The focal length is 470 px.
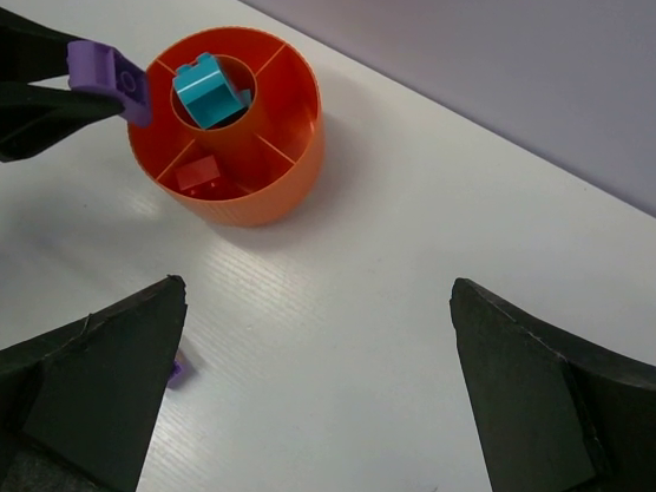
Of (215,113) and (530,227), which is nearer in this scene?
(215,113)

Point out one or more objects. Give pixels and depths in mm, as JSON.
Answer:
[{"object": "purple brick", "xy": [111, 74], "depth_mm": 286}, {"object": "tub", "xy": [282, 174], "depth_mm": 368}]

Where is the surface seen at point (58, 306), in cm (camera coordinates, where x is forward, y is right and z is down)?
(41.8, -24.2, 5.4)

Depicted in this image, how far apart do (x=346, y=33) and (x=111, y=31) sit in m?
0.254

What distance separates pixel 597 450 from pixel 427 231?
0.353 m

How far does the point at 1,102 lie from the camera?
251 millimetres

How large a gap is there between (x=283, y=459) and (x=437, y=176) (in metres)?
0.277

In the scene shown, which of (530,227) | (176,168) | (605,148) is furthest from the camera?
(530,227)

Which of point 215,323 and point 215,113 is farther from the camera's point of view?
point 215,323

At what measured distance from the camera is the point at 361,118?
0.444 m

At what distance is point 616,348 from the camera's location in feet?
1.252

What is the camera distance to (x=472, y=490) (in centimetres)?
36.4

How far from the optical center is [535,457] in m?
0.089

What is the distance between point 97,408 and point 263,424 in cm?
30.8

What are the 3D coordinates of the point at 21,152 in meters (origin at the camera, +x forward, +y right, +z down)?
(0.296, -0.197, -0.060)

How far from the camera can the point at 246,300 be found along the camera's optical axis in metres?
0.409

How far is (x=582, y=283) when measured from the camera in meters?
0.395

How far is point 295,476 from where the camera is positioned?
1.228 feet
